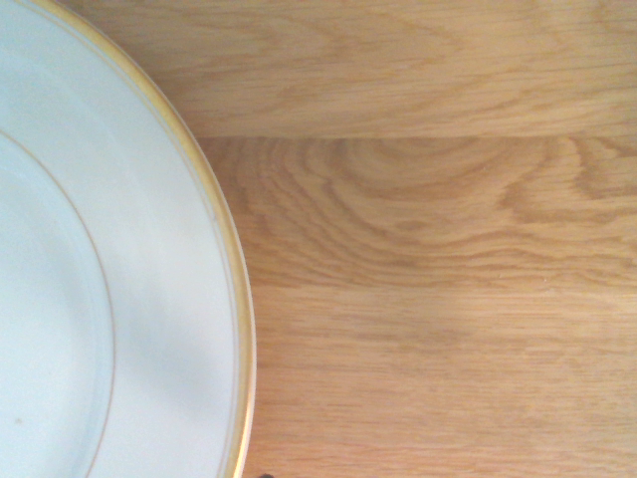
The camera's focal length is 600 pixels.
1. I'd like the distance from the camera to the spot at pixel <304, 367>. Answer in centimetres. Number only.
18.8
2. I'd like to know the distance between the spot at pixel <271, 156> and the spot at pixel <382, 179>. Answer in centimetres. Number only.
3.6
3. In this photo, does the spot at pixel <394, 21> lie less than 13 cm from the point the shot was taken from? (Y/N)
N
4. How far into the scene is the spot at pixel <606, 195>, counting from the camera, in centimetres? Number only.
18.8
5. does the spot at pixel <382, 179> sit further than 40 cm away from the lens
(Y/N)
N
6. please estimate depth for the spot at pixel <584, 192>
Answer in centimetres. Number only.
18.8
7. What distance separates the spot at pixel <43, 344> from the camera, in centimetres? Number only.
19.1
